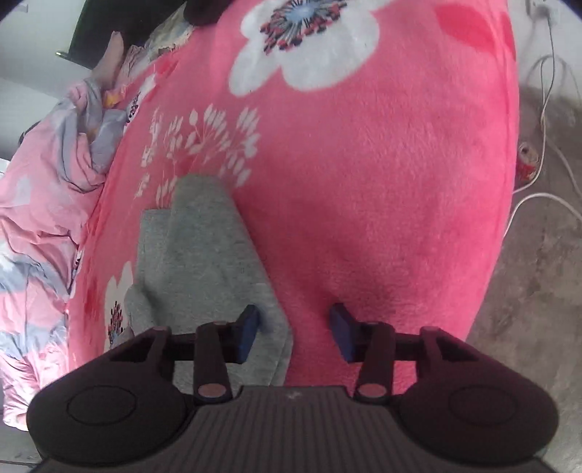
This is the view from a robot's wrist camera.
What's the z-distance of pixel (472, 145) from the camera? I need it in cm. Roughly is fine.
Answer: Approximately 11 cm.
Is pixel (327, 25) more in the foreground than pixel (451, 238)?
Answer: No.
In terms of distance to the camera, which is greater: pixel (90, 320) or pixel (182, 107)?
Answer: Pixel (90, 320).
